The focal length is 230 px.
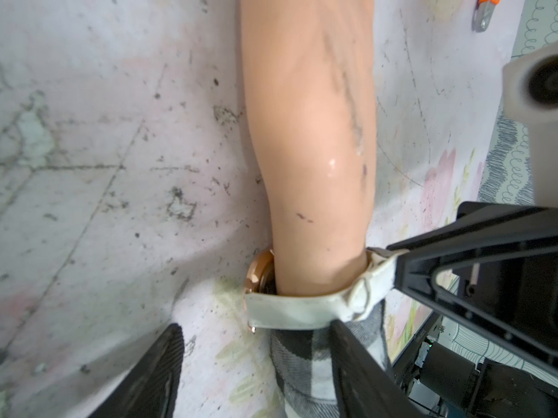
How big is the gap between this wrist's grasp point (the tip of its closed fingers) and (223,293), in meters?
0.03

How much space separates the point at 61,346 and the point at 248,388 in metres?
0.10

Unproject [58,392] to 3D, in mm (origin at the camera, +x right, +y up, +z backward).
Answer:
(-72, -56, -71)

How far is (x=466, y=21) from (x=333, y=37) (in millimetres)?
274

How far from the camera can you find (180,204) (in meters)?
0.09

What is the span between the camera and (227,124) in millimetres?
92

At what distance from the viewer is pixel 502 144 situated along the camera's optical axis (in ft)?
1.71

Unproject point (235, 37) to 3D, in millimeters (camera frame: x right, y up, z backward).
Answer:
(-17, 61, -86)

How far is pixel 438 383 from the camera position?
1.144 ft

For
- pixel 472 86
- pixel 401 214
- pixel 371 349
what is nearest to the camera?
pixel 371 349

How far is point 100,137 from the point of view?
0.211 feet

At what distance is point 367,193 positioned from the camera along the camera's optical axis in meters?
0.10

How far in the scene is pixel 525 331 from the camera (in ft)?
0.37

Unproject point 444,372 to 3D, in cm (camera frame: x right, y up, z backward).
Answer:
(22.4, -21.0, -35.0)

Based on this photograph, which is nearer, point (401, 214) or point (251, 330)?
point (251, 330)

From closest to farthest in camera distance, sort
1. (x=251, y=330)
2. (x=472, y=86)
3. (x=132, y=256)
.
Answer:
(x=132, y=256) < (x=251, y=330) < (x=472, y=86)

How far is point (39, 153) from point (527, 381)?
484mm

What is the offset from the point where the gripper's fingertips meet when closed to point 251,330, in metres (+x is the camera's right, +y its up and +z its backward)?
(-0.006, -0.014, -0.033)

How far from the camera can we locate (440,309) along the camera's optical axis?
11.0 cm

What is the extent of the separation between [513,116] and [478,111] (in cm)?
28.2

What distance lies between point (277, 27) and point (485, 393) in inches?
17.20

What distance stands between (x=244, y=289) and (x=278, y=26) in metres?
0.10

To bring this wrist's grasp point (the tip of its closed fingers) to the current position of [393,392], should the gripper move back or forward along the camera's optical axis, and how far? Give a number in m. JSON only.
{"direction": "back", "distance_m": 0.030}

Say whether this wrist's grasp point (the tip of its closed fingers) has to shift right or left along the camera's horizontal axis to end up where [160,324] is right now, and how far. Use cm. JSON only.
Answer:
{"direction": "left", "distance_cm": 3.8}

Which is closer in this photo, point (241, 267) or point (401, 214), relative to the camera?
point (241, 267)

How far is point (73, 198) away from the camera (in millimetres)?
63

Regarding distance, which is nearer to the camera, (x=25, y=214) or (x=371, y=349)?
(x=25, y=214)
